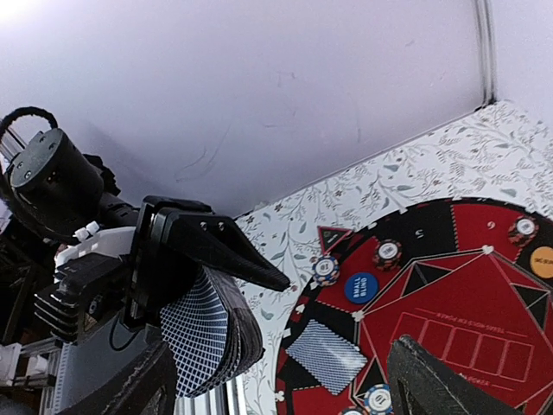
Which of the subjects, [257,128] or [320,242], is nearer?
[320,242]

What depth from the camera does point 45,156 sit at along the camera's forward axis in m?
0.16

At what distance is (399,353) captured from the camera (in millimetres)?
88

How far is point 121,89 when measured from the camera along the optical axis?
18.23 inches

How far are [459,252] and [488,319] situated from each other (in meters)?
0.11

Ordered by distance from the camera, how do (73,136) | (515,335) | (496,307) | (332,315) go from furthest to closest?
(73,136)
(332,315)
(496,307)
(515,335)

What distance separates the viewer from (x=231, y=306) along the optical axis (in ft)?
0.44

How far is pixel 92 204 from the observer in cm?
19.4

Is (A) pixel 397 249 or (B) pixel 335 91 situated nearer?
(A) pixel 397 249

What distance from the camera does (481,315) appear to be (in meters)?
0.29

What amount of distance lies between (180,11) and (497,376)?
0.68 meters

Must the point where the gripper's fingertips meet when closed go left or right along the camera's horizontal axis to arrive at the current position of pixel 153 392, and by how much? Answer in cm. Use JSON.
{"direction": "left", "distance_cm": 4.2}

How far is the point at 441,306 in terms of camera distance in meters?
0.32

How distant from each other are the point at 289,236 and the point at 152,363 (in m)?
0.45

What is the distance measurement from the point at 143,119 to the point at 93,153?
0.14 m

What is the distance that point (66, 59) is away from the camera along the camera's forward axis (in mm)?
400

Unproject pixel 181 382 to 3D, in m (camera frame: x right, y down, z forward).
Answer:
(-0.049, 0.091, 0.127)

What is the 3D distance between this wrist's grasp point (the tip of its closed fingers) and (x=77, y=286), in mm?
89

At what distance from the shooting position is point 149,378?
0.248ft

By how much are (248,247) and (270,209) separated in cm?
39.5

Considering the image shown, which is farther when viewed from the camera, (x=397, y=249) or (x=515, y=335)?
(x=397, y=249)

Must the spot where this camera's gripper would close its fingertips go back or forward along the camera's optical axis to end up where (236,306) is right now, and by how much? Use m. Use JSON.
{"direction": "forward", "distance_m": 0.040}

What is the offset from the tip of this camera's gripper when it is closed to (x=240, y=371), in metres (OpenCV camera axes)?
(-0.020, 0.032, 0.041)

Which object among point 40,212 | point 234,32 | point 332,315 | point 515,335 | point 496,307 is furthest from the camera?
point 234,32

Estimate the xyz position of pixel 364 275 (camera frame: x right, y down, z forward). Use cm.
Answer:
(12.3, 9.9, 40.2)

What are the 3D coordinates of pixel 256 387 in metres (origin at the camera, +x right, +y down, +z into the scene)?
(-0.030, 0.252, 0.356)

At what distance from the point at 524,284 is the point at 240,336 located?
0.38m
